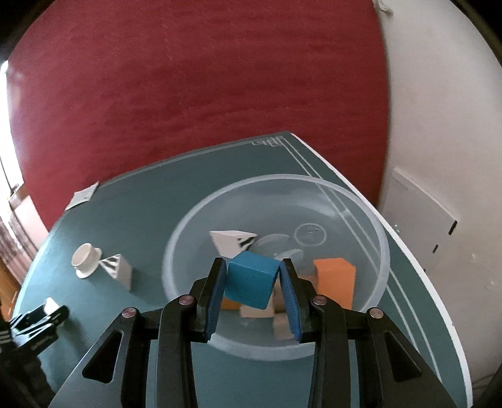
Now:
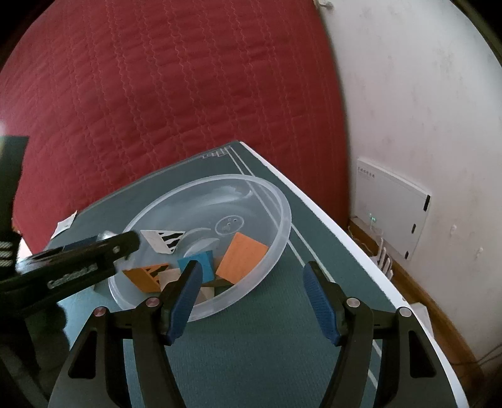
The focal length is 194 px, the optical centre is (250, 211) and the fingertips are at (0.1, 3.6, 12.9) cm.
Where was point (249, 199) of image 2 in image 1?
[329, 208]
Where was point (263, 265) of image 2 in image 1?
[376, 296]
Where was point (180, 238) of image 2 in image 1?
[252, 242]
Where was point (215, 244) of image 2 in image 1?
[298, 255]
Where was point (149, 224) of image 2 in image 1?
[213, 219]
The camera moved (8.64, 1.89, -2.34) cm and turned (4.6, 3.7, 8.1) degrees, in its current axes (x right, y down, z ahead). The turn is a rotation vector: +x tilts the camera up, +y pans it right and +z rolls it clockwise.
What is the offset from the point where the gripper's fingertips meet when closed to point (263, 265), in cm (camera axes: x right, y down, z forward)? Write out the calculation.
Match in image 1: (376, 296)
Lens distortion: too large to triangulate
Depth by eye ≈ 13.9 cm
Right of the camera = (x − centre x) × depth ÷ focal length = (263 − 250) × 13.9 ÷ 194 = 0.9 cm
Down from the camera = (y − centre y) × depth ÷ focal length = (265 − 211) × 13.9 ÷ 194 = 3.9 cm
Offset = (right, down, depth) − fingertips = (0.9, 3.9, 13.9) − (0.1, 3.6, 12.9) = (0.8, 0.3, 1.0) cm
If I closed now, would that point be between the fingertips? maybe
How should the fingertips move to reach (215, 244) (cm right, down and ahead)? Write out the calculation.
Match in image 1: (298, 255)
Lens distortion: small
Without the rotation = (298, 255) rotated by (-4.6, -3.7, -8.1) degrees = (293, 264)
Disparity in x = 293 − 215 = 78 px
Pixels from centre = 293 − 250 = 43 px
Depth = (focal length × move right − pixels from centre × move ahead) ÷ disparity = (194 × 8.64 − 43 × (-2.34)) ÷ 78 = (1676.16 − (-100.62)) ÷ 78 = 1776.78 ÷ 78 = 22.8 cm
Right of the camera ≈ -4.3 cm
Down from the camera ≈ 3.9 cm
Offset = (right, down, depth) − fingertips = (-4.3, 3.9, 22.8) − (0.1, 3.6, 12.9) = (-4.4, 0.3, 9.9) cm
If I closed now, would that point be between the fingertips? no
